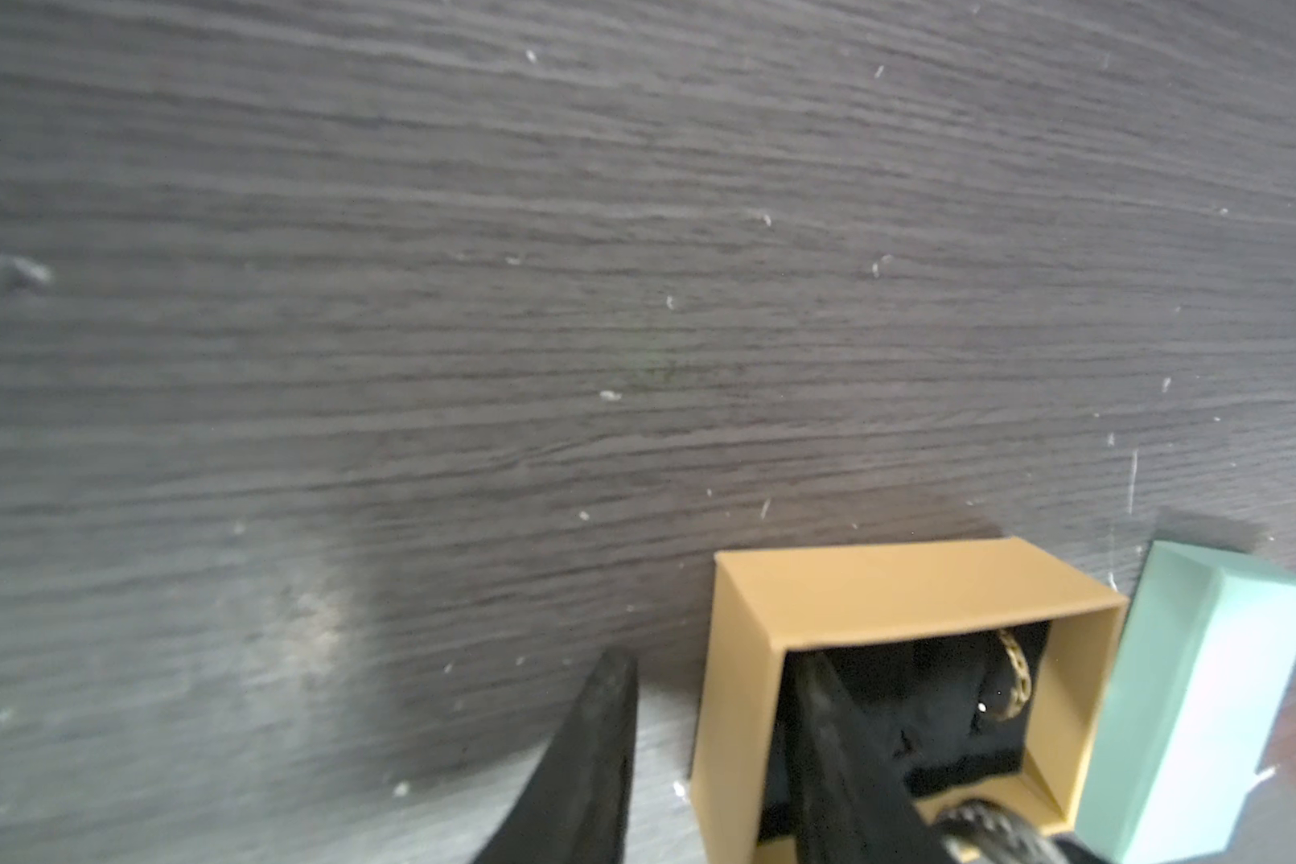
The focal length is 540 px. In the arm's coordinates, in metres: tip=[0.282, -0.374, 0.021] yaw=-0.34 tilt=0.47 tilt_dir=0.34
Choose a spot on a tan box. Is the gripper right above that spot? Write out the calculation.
Tan box: pixel (914, 590)
Spot straight below the gripper: (701, 678)
Error right in the picture ≈ 0.033 m
Error up in the picture ≈ 0.016 m
Picture right, in the arm's axes = (cos(yaw), sin(yaw)) = (cos(-0.34), sin(-0.34)) = (0.943, -0.333)
Picture up, in the arm's axes = (-sin(yaw), cos(yaw)) = (0.333, 0.943)
Move = error right × picture right + error up × picture up = 0.033 × (0.943, -0.333) + 0.016 × (0.333, 0.943) = (0.036, 0.004) m
New position = tip + move = (0.282, -0.374) + (0.036, 0.004) = (0.318, -0.370) m
Length of the move = √(0.036² + 0.004²) = 0.036 m
Lined up (within 0.02 m)? 0.036 ≥ 0.02, so no
